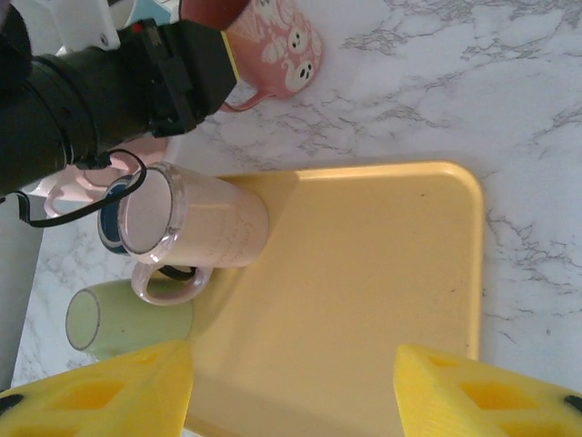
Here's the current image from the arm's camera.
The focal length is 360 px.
Seen from the camera, the pale pink mug at pixel (195,223) lies at a depth of 282 mm.
Seen from the camera, the green mug at pixel (119,319) lies at a depth of 335 mm.
Seen from the camera, the yellow tray at pixel (382,274) lies at a depth of 295 mm.
Seen from the camera, the surface at (22,240) lies at a depth of 640 mm.
Seen from the camera, the surface at (207,349) lies at a depth of 384 mm.
Seen from the camera, the surface at (271,87) lies at a depth of 351 mm.
The camera sees the surface at (123,406) at a depth of 61 mm.
From the pale pink mug at pixel (195,223) to the green mug at pixel (119,319) it is 135 mm.
